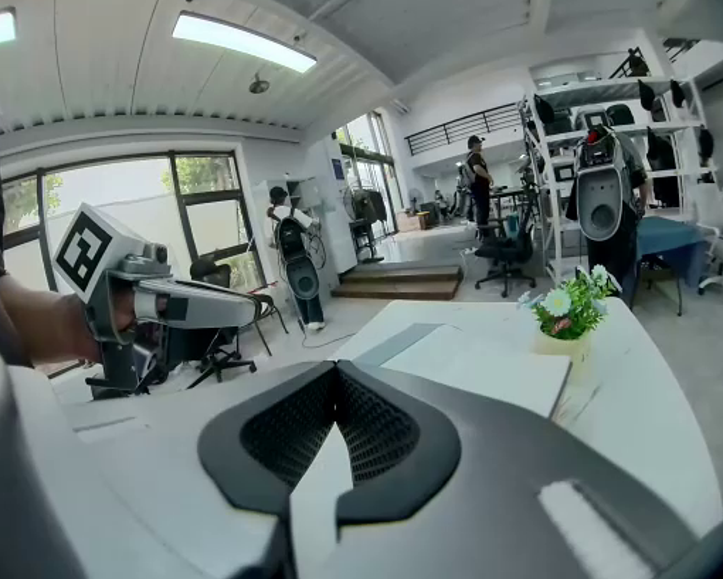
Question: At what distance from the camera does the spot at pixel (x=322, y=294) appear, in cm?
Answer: 323 centimeters

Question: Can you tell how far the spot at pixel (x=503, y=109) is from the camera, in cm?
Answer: 442 centimeters

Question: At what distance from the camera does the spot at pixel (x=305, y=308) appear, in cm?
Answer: 234 centimeters

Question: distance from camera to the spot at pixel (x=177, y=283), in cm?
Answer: 17 centimeters

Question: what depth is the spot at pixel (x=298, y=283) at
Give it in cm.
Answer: 196 centimeters

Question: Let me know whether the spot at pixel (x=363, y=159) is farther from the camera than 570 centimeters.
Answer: no

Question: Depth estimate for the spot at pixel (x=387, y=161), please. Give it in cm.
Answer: 490 centimeters

